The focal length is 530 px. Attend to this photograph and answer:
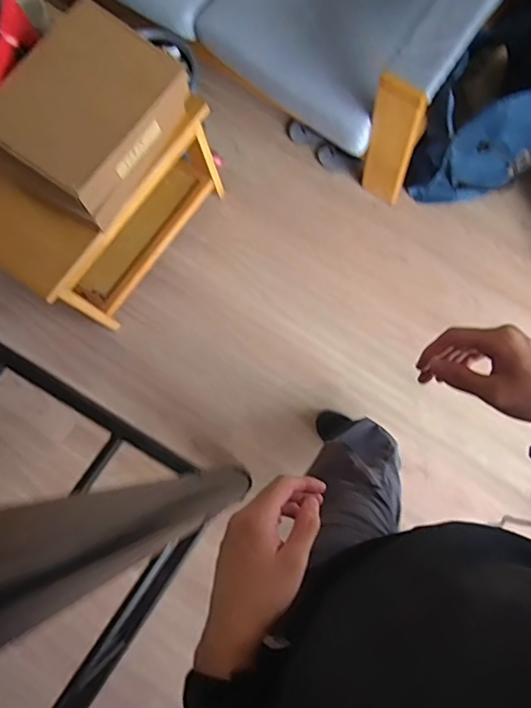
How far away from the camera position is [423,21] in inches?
46.65

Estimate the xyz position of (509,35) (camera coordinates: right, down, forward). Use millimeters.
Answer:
(680, -888, 1397)

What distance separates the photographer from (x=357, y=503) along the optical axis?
902 millimetres

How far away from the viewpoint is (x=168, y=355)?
1694 millimetres

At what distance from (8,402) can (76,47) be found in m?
1.052

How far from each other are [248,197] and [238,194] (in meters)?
0.031

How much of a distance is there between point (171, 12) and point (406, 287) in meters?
1.035

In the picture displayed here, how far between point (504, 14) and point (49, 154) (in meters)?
1.227

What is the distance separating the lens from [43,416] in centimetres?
169.8

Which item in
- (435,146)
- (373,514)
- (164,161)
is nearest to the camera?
(373,514)

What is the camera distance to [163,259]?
170.7 cm

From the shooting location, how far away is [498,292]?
5.270ft

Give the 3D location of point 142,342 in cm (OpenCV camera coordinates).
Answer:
(-37.2, -3.7, 169.6)

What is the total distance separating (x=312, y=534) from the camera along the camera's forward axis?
0.474 metres

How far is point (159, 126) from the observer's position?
118.6cm

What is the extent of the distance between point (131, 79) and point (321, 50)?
50.8cm

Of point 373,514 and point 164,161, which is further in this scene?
point 164,161

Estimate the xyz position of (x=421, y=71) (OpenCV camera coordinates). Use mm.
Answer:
(373, -675, 1221)

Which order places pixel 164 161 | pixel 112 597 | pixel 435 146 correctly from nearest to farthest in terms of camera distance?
pixel 164 161 < pixel 435 146 < pixel 112 597

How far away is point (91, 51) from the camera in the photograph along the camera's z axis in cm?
105.0

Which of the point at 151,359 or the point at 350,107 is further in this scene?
the point at 151,359

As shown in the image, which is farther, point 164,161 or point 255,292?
point 255,292

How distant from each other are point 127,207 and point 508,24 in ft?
3.737
